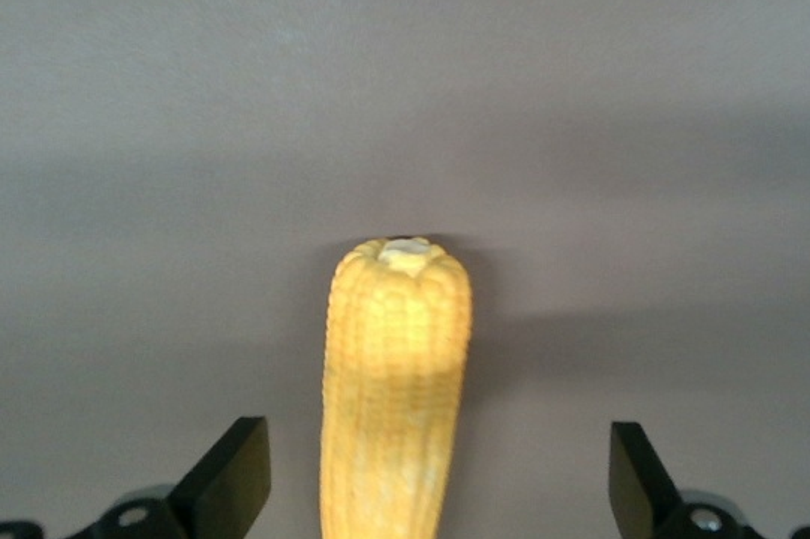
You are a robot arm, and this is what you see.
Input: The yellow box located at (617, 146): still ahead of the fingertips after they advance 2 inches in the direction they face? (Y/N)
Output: no yellow box in view
Input: Hey, is the corn located at (393, 402) within 0.6 inches of your fingertips right now? (Y/N)
Output: N
